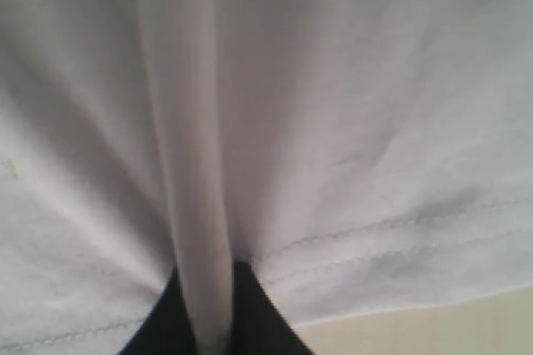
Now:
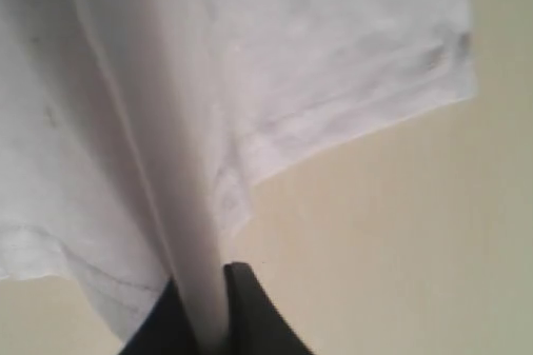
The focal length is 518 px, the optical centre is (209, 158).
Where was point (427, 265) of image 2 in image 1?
out of view
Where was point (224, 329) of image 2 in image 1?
on the gripper
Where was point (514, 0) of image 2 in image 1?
out of view
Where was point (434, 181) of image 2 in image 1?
out of view
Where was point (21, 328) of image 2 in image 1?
out of view
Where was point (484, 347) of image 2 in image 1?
out of view
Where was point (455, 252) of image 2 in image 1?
out of view
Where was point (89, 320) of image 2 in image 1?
out of view
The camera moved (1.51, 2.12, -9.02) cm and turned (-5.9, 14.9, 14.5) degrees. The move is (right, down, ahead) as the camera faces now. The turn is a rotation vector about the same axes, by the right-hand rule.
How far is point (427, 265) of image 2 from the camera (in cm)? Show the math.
Same point in image 1: out of view, so can't triangulate
Depth by eye ≈ 25.8 cm
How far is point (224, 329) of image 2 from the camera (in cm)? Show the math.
Same point in image 1: it moves with the camera, so can't triangulate
Depth by eye ≈ 9.5 cm
